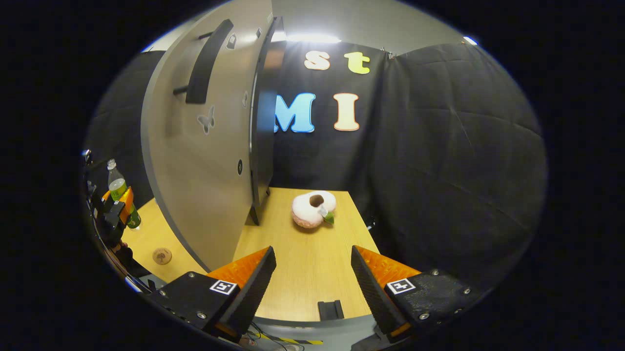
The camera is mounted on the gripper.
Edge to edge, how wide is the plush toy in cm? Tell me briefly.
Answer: Best guess: 16.2 centimetres.
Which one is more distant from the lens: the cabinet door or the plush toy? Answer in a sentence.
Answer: The plush toy is farther.
